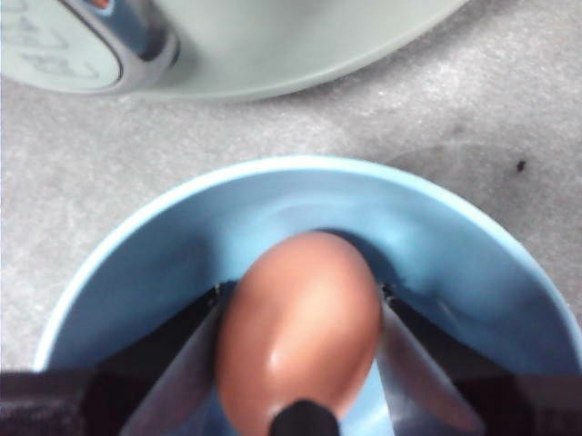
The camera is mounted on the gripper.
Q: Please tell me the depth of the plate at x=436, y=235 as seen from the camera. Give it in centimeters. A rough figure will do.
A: 11 centimeters
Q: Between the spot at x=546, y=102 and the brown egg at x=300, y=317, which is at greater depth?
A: the spot at x=546, y=102
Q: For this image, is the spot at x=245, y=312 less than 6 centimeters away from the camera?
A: no
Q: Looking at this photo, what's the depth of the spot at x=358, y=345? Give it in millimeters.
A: 101 millimeters
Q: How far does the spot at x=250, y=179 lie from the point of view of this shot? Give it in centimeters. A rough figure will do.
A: 10 centimeters
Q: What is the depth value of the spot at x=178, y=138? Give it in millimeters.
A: 159 millimeters
